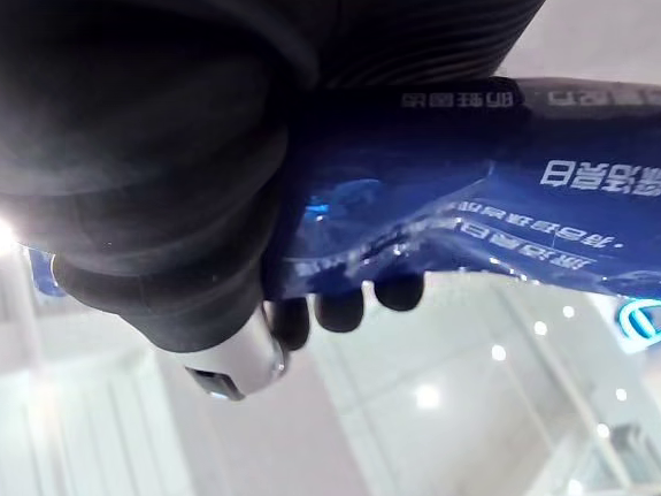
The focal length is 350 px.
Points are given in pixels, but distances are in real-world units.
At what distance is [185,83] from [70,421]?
0.747 metres

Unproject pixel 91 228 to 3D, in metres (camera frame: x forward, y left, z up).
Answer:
(0.060, 0.043, 0.003)

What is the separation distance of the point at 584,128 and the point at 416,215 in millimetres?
42

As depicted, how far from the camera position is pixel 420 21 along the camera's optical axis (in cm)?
8.6

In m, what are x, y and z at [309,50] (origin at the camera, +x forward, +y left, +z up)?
(0.058, 0.003, 0.032)

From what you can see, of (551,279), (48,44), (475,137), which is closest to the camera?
(48,44)

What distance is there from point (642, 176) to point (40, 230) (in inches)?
5.22

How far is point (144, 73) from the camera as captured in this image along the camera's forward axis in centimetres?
4.3

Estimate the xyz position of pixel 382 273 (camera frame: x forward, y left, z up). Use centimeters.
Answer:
(12.2, -1.8, -0.9)

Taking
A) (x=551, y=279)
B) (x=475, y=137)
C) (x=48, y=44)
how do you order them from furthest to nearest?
(x=551, y=279)
(x=475, y=137)
(x=48, y=44)

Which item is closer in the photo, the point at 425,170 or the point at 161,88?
the point at 161,88

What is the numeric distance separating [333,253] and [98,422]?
701 mm

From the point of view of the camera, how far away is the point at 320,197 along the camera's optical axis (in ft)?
0.315

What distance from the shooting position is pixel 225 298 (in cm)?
8.9

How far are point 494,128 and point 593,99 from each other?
2.3 centimetres

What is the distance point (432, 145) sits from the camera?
90 mm

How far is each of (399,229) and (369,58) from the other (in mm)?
47

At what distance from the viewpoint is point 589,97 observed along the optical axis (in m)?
0.085

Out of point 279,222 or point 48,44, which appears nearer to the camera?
point 48,44

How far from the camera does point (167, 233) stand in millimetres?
62

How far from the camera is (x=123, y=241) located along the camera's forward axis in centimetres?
6.3

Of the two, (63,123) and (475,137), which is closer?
(63,123)

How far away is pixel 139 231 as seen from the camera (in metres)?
0.061
